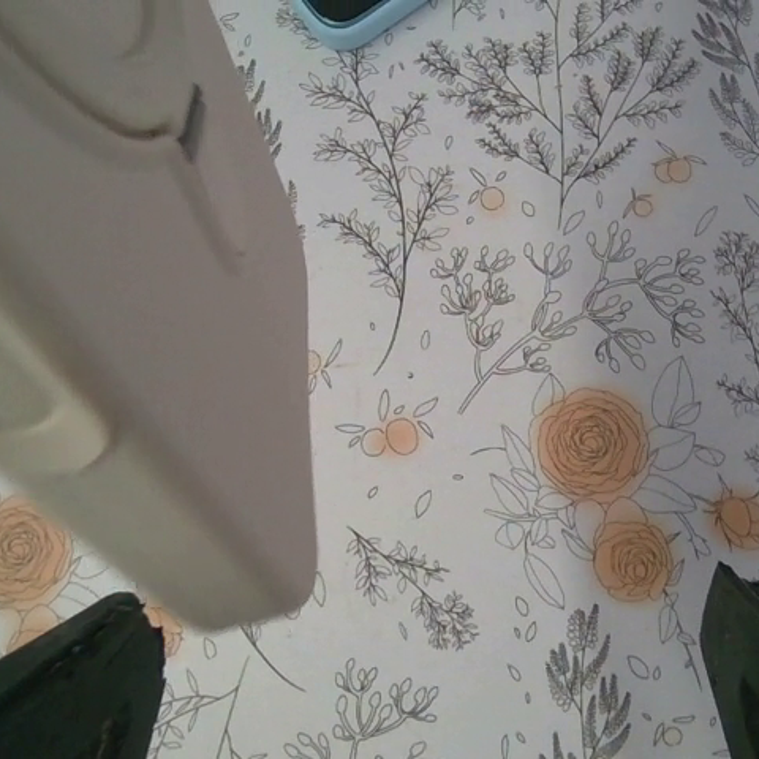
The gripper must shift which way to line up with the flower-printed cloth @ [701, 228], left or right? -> right
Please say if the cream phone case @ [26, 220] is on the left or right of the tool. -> left
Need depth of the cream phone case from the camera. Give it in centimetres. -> approximately 3.7 cm
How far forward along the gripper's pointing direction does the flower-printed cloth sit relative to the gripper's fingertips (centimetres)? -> approximately 17.8 cm
